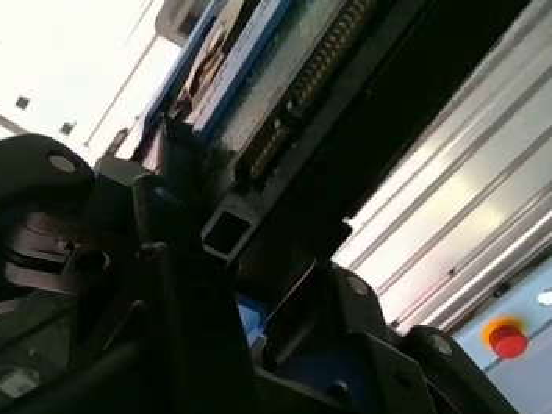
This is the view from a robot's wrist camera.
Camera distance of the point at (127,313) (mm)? about 92 mm
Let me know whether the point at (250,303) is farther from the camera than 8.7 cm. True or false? true
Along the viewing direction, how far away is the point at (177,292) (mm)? about 87 mm
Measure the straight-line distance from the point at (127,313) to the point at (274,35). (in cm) about 7.7 cm
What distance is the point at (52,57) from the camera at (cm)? about 45.5 cm
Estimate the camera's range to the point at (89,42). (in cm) about 45.4 cm
